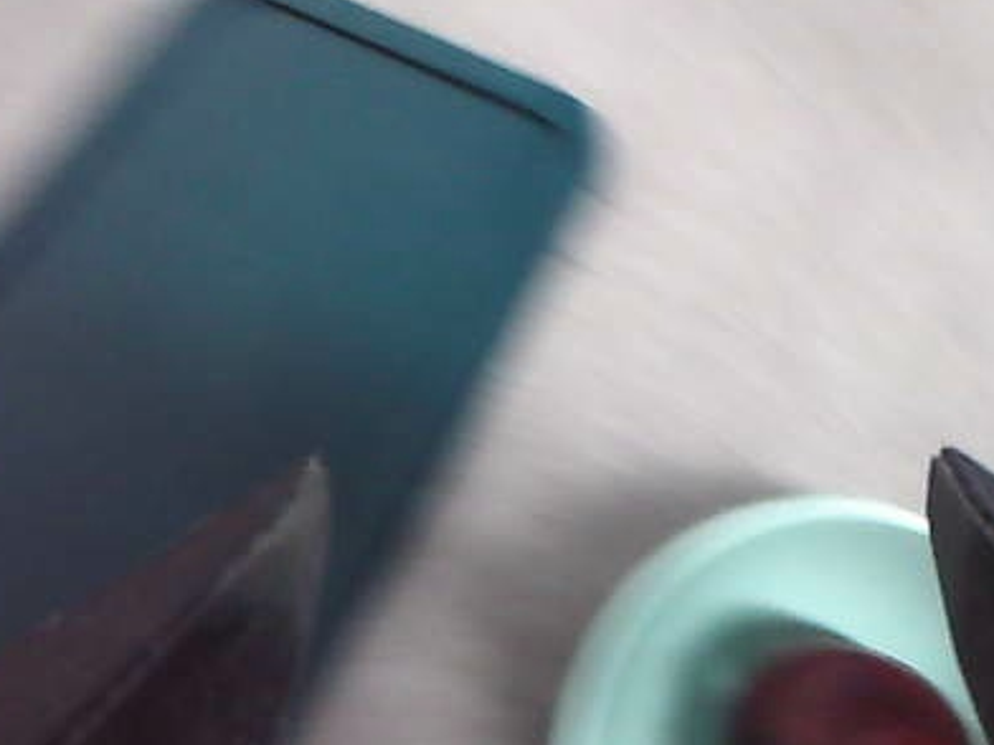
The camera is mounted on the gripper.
- If the end effector travels 8 cm straight along where it's pointed, does it stop short of the bowl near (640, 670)? Answer yes or no.
- yes
- How far does the plum sit to either side of the jaws (cm)?
- right: 4.5 cm
- Up or down in the image to point at the bowl?
- down
- How far forward, along the gripper's axis, is the plum from the tips of the jaws (cm)?
- 8.7 cm
